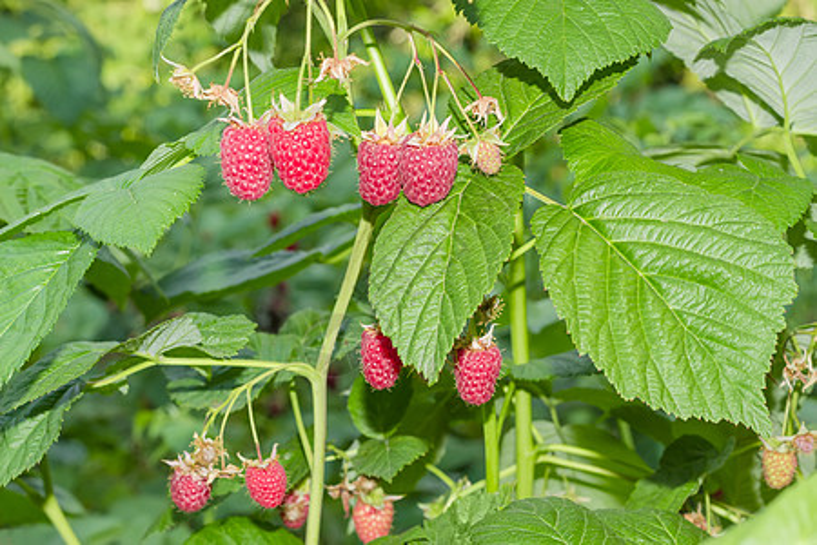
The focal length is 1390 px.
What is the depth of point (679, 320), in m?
0.44
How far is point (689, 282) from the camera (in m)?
0.44
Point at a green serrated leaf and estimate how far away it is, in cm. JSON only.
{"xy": [669, 291], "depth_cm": 43.9}
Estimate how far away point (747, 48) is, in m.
0.53
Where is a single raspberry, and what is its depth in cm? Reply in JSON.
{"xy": [300, 146], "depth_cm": 43.5}
